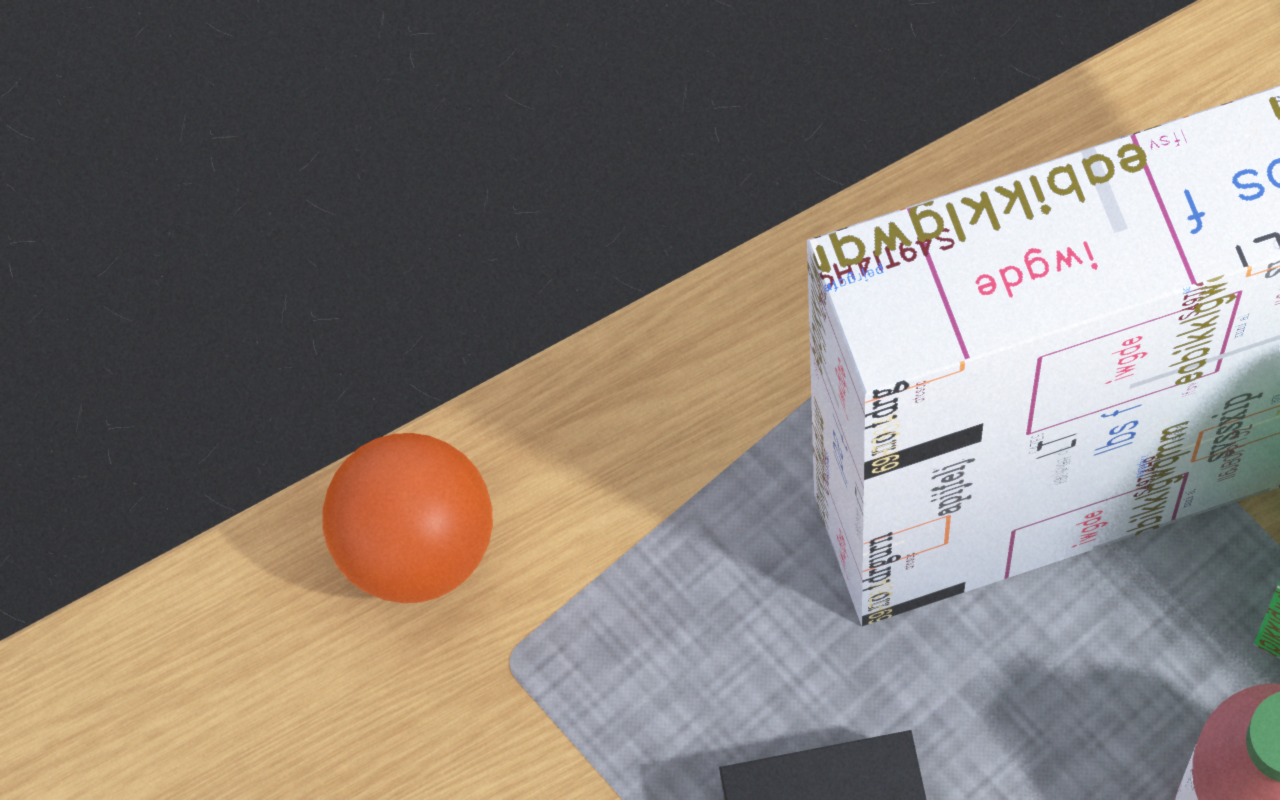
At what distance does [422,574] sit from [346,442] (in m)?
0.921

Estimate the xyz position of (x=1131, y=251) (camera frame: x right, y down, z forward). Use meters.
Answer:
(0.159, -0.048, 1.121)

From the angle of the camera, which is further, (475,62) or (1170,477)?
(475,62)

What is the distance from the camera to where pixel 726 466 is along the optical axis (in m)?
1.393

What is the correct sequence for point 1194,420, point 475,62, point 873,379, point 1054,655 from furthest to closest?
point 475,62 > point 1054,655 > point 1194,420 > point 873,379

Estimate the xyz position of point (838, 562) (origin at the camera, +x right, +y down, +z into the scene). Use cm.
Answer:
(7.9, 6.4, 137.5)

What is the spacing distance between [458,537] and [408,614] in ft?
0.200

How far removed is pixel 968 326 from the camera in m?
1.115

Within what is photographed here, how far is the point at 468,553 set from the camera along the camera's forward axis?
4.395 ft

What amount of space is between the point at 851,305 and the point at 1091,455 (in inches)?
6.69

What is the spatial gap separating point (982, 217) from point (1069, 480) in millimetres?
176

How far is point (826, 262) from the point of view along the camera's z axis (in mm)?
1126

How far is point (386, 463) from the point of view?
4.375ft

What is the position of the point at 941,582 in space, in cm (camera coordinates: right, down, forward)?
(11.7, 7.1, 134.4)

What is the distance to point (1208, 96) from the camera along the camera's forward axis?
4.708 ft

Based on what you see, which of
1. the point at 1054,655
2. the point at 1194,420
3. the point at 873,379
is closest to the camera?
the point at 873,379

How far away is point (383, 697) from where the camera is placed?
1.369m

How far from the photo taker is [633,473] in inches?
54.88

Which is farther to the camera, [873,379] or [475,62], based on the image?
[475,62]

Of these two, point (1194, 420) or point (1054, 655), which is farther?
point (1054, 655)

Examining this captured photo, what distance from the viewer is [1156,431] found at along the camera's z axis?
1250mm

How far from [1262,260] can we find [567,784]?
0.382 metres

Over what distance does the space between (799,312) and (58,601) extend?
36.78 inches
